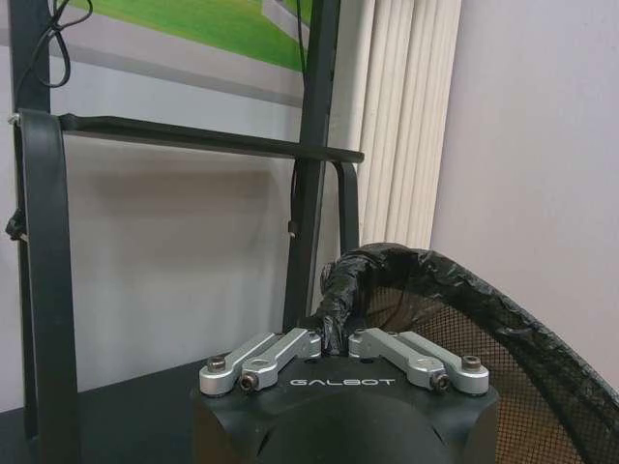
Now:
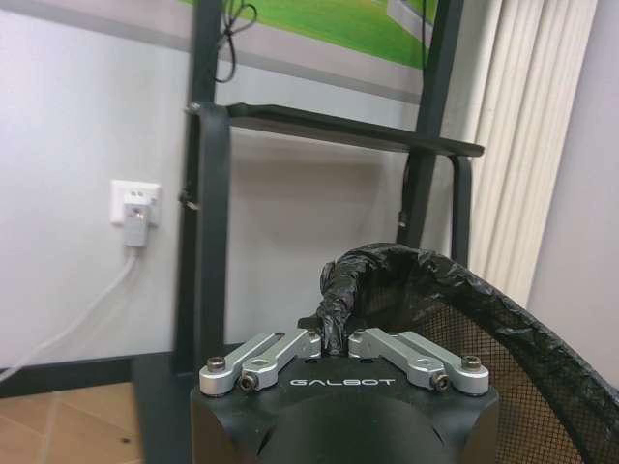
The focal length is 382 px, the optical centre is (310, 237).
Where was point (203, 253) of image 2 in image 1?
[37, 297]
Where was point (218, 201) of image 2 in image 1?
[52, 232]
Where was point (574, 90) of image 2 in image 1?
[447, 94]
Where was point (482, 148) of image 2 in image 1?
[362, 155]
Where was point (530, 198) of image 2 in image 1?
[417, 198]
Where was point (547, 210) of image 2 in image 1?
[434, 207]
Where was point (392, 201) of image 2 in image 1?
[284, 209]
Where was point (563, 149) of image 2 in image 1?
[443, 149]
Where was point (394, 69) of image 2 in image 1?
[274, 71]
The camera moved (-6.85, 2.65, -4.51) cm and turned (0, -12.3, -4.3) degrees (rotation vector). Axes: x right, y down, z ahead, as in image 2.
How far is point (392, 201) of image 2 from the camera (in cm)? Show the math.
Same point in image 1: (284, 209)
Lens distortion: small
Without the rotation = (284, 209) rotated by (0, 12.3, 4.3) degrees = (369, 210)
Shift in x = 369 − 392 = -23 px
Pixels from centre = 369 − 310 = 59 px
Depth = (focal length × move right − pixels from centre × move ahead) / shift = (382 × (-6.85) − 59 × (-4.51)) / (-23) = (-2616.7 − (-266.09)) / (-23) = -2350.61 / (-23) = 102.2 cm
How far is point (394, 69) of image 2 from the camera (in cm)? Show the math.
Same point in image 1: (274, 71)
Lens distortion: small
Without the rotation = (274, 71) rotated by (0, 12.3, 4.3) degrees = (369, 71)
Shift in x = 369 − 394 = -25 px
Pixels from centre = 369 − 310 = 59 px
Depth = (focal length × move right − pixels from centre × move ahead) / shift = (382 × (-6.85) − 59 × (-4.51)) / (-25) = (-2616.7 − (-266.09)) / (-25) = -2350.61 / (-25) = 94.0 cm
